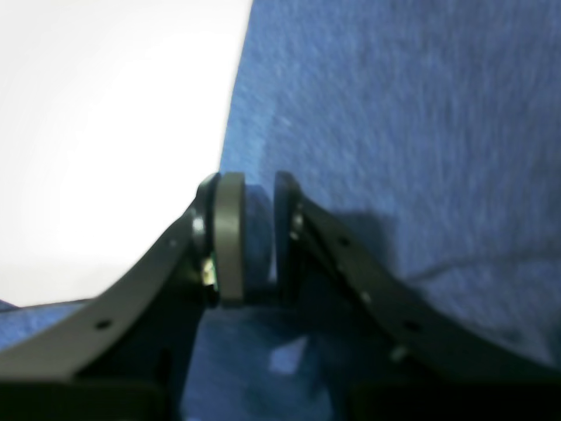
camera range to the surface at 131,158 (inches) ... 6.0
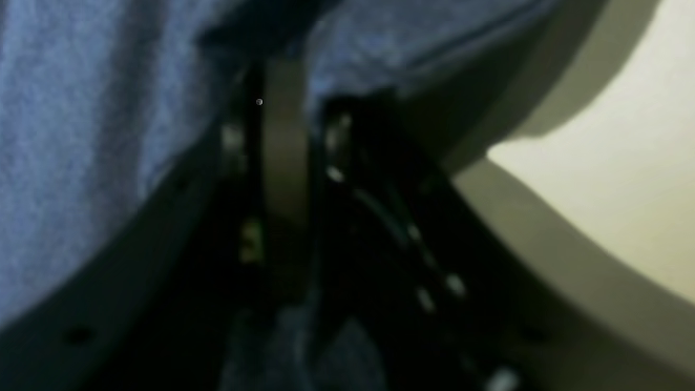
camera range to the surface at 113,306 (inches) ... 2.5
